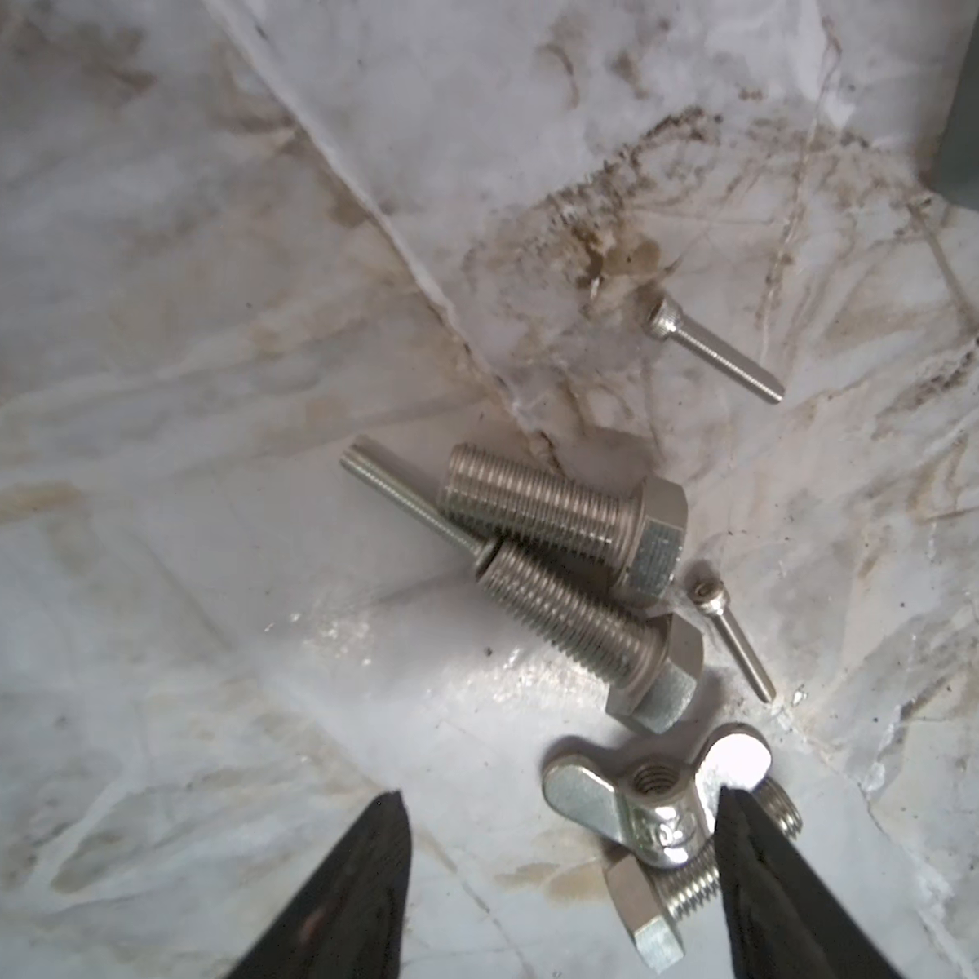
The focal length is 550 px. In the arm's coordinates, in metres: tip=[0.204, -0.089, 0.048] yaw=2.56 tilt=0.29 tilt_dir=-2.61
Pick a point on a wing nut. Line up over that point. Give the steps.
Wing nut: pixel (650, 794)
Spot straight below the gripper: (540, 690)
Error right in the picture ≈ 0.025 m
Error up in the picture ≈ -0.020 m
Picture right, in the arm's axes = (cos(yaw), sin(yaw)) = (cos(2.56), sin(2.56)) = (-0.836, 0.549)
Picture up, in the arm's axes = (-sin(yaw), cos(yaw)) = (-0.549, -0.836)
Move = error right * picture right + error up * picture up = 0.025 * (-0.836, 0.549) + (-0.020) * (-0.549, -0.836) = (-0.010, 0.030) m
New position = tip + move = (0.204, -0.089) + (-0.010, 0.030) = (0.194, -0.059) m
Distance to move = sqrt((-0.010)^2 + 0.030^2) = 0.032 m
Lined up before moving (within 0.02 m)? 0.032 >= 0.02, so no
